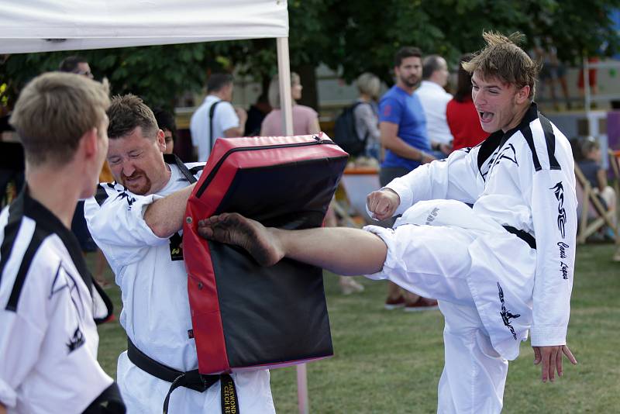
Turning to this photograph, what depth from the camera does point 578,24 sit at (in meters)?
25.0

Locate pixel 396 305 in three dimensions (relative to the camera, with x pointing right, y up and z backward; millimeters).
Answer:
(787, -893, -12679)

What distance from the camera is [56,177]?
338 cm

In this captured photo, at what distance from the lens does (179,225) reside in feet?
15.4

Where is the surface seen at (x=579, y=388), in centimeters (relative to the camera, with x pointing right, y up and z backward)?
(168, -113, -867)

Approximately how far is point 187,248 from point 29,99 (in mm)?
1431

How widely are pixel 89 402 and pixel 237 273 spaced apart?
1.30 meters

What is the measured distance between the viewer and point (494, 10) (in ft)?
73.2

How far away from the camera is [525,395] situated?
8.54 meters

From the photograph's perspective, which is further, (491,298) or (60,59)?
(60,59)

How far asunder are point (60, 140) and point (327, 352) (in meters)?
1.89

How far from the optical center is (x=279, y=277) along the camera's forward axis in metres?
4.81

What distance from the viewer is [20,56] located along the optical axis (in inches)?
421

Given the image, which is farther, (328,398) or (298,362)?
(328,398)

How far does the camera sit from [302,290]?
490 cm

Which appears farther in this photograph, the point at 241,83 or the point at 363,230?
the point at 241,83

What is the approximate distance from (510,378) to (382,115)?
3.65 meters

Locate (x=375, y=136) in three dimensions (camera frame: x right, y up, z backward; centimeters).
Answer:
(76, 82, -1623)

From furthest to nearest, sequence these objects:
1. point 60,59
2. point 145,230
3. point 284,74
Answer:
point 60,59 > point 284,74 > point 145,230

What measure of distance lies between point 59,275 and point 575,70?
31.1 metres

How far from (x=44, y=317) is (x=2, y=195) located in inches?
272

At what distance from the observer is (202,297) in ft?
15.4

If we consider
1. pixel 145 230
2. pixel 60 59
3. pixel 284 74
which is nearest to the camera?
pixel 145 230
